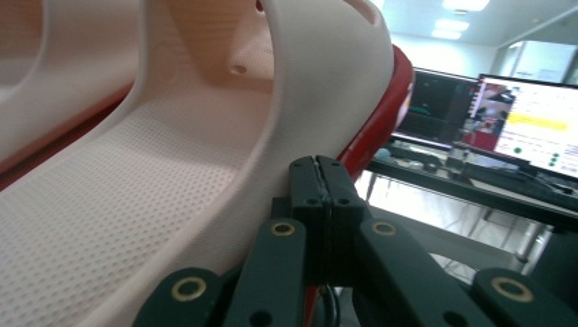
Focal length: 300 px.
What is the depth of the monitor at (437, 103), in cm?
143.0
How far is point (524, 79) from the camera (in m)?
1.296
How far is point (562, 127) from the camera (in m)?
1.220
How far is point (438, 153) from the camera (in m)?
1.519
